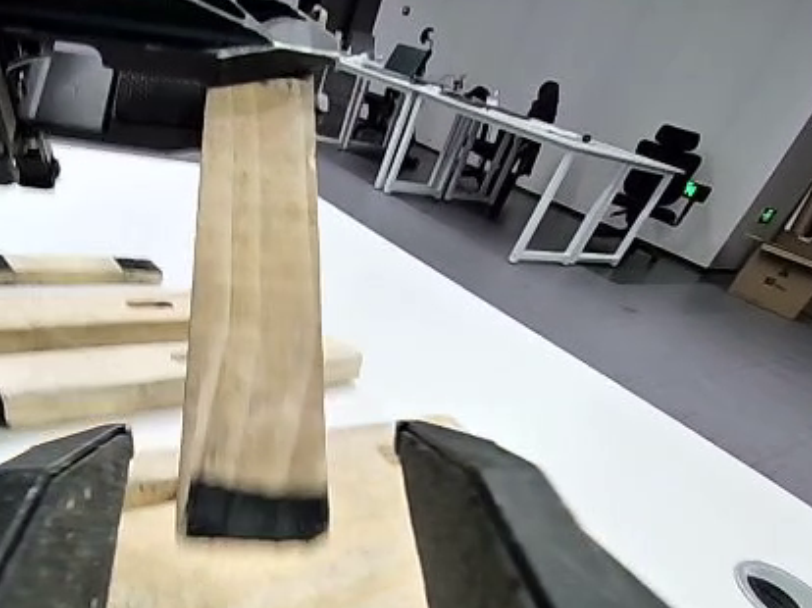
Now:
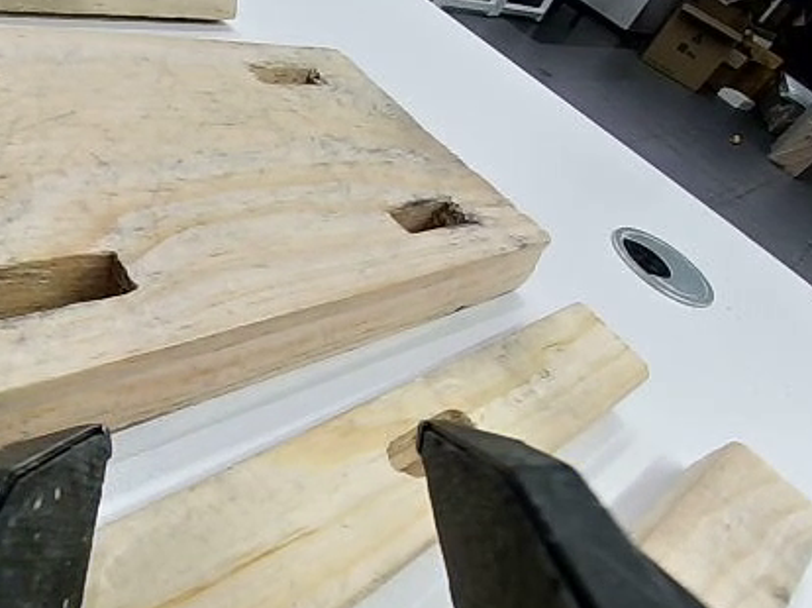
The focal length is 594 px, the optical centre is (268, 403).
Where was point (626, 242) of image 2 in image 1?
[751, 579]
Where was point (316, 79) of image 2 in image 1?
hidden
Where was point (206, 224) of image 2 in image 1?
out of view
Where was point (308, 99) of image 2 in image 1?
hidden
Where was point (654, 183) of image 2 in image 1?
[767, 500]
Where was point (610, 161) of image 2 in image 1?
[717, 479]
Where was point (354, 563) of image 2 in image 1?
out of view
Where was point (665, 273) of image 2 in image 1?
out of view
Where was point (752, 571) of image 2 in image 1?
out of view
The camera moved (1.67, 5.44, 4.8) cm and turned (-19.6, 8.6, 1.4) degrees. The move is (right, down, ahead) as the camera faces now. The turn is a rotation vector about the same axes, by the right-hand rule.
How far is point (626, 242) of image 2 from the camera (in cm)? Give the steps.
Same point in image 1: (751, 579)
Lens distortion: small
With the camera's turn undone = (751, 579) rotated by (19.6, -8.6, -1.4) degrees = (606, 355)
Disparity in y = 355 - 242 = 113 px
Pixels from centre = 355 - 403 = -48 px
Depth = (focal length * move down - pixels from centre * move ahead) / disparity = (594 * 5.44 - (-48) * 4.8) / 113 = (3231.36 - (-230.4)) / 113 = 3461.76 / 113 = 30.6 cm
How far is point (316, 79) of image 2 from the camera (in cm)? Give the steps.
Same point in image 1: hidden, so can't triangulate
Depth by eye: about 24.9 cm
